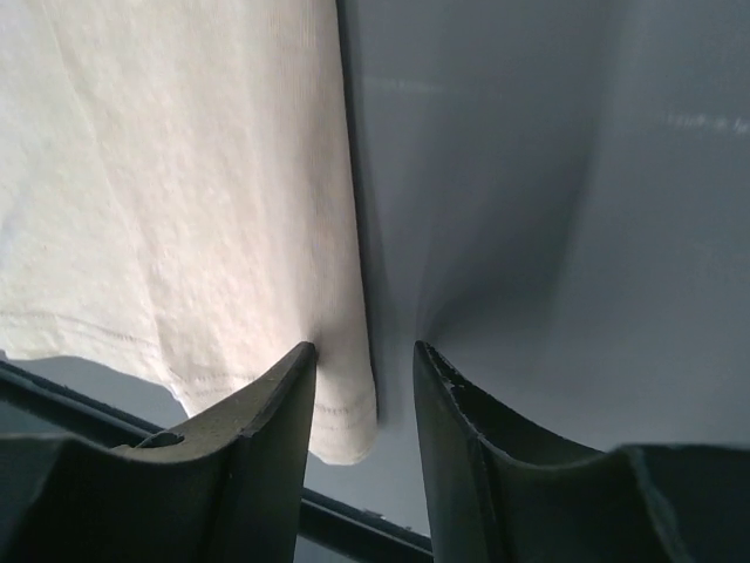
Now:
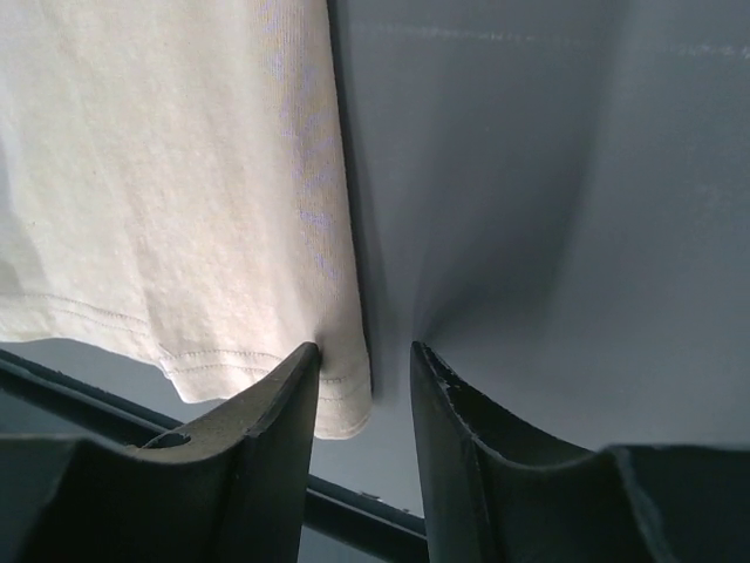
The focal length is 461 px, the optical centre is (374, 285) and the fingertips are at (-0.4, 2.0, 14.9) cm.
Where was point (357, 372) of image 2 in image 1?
[364, 402]
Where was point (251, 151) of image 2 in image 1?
[264, 192]
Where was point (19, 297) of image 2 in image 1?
[28, 317]
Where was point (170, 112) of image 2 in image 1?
[185, 151]
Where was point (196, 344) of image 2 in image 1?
[206, 369]
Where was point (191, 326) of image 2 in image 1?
[201, 352]
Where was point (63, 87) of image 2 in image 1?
[79, 123]
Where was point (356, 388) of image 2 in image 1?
[363, 417]
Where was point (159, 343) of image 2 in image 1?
[170, 367]
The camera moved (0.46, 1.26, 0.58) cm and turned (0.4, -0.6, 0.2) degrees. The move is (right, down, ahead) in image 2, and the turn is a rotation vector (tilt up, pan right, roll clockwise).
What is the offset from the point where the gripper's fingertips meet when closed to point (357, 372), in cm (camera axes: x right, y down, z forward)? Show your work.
Match in image 1: (364, 402)
Lens distortion: small
Corrected for the turn = (364, 402) rotated by (-0.4, 0.6, -0.2) degrees = (369, 405)
Disparity in y = 405 - 372 = 33 px
Pixels from centre = 405 - 285 = 120 px
Depth = (focal length * move down - pixels from centre * move ahead) / disparity = (461 * 1.26 - 120 * 0.58) / 33 = (580.86 - 69.6) / 33 = 511.26 / 33 = 15.5 cm
Right of the camera = (x - centre x) * depth / focal length = (357 - 374) * 15.5 / 461 = -0.6 cm
Down from the camera = (y - centre y) * depth / focal length = (372 - 285) * 15.5 / 461 = 2.9 cm
Offset = (right, down, depth) - fingertips = (-0.6, 2.9, 15.5) - (-0.4, 2.0, 14.9) = (-0.2, 0.9, 0.6) cm
Between the fingers? maybe
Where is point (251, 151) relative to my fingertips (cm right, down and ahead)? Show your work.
Match in image 1: (264, 192)
Lens distortion: small
Corrected for the turn = (264, 192) rotated by (-0.4, 0.6, -0.2) degrees = (269, 196)
Disparity in y = 196 - 151 = 45 px
Pixels from centre = 196 - 285 = -89 px
Depth = (focal length * move down - pixels from centre * move ahead) / disparity = (461 * 1.26 - (-89) * 0.58) / 45 = (580.86 - (-51.62)) / 45 = 632.48 / 45 = 14.1 cm
Right of the camera = (x - centre x) * depth / focal length = (251 - 374) * 14.1 / 461 = -3.8 cm
Down from the camera = (y - centre y) * depth / focal length = (151 - 285) * 14.1 / 461 = -4.1 cm
Offset = (right, down, depth) - fingertips = (-3.8, -4.1, 14.1) - (-0.4, 2.0, 14.9) = (-3.4, -6.1, -0.8) cm
Between the fingers? no
